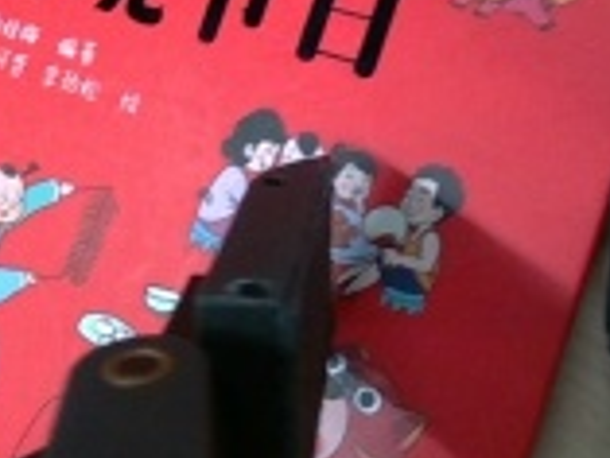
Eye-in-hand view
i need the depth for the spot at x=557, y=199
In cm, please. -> Around 9.1 centimetres
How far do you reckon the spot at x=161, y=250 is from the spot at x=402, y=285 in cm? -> Around 3.1 centimetres
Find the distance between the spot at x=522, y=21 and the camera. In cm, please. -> Around 9.3 centimetres
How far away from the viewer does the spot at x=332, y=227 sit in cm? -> Around 9.9 centimetres
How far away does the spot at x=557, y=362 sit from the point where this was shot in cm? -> Around 9.1 centimetres
